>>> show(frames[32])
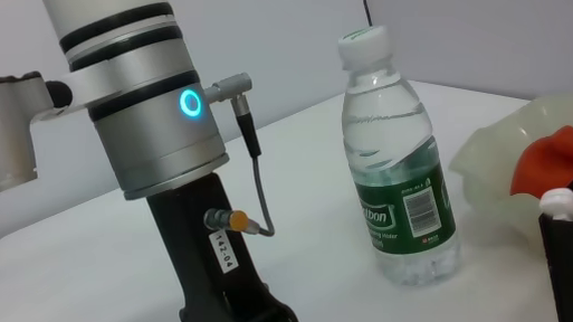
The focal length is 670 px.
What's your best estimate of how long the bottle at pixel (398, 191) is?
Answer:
About 7 in.
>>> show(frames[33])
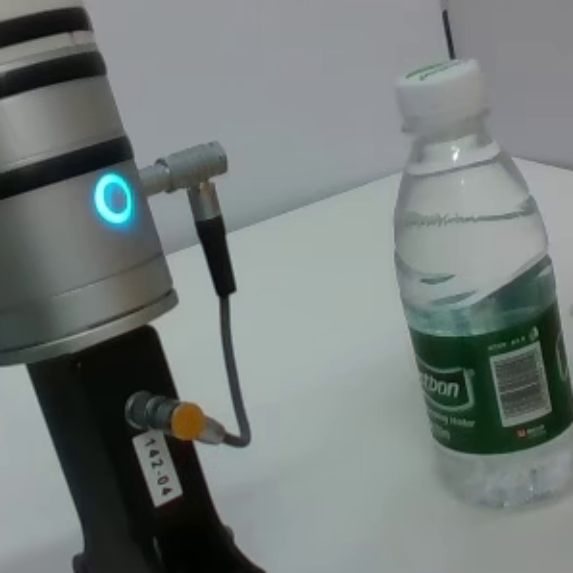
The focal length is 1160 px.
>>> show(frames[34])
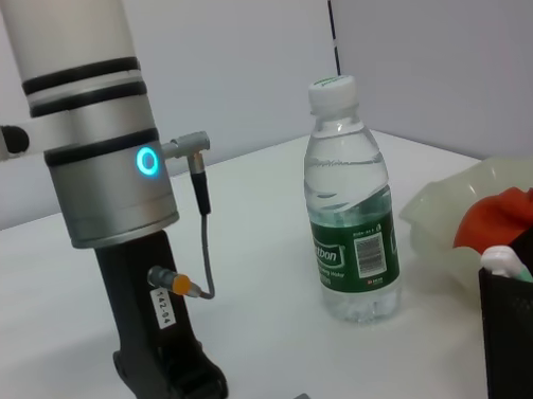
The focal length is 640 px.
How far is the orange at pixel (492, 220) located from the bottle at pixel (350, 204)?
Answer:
About 5 in.
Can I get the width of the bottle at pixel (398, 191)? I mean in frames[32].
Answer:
About 2 in.
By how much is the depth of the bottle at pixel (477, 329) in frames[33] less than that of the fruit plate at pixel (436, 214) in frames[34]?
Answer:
3 in.
